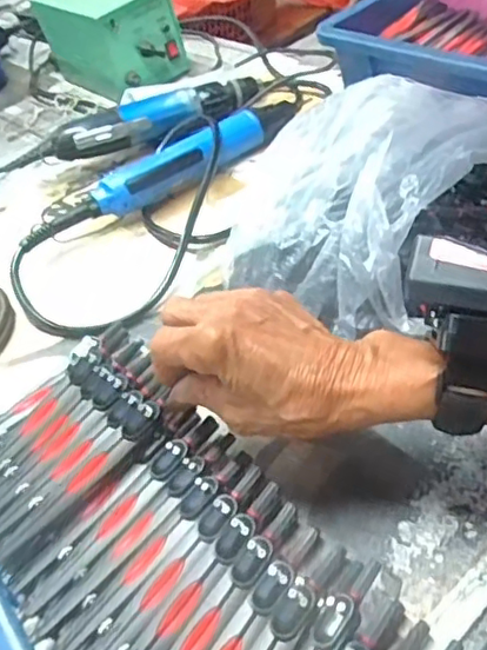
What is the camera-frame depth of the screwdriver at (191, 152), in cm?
60.7
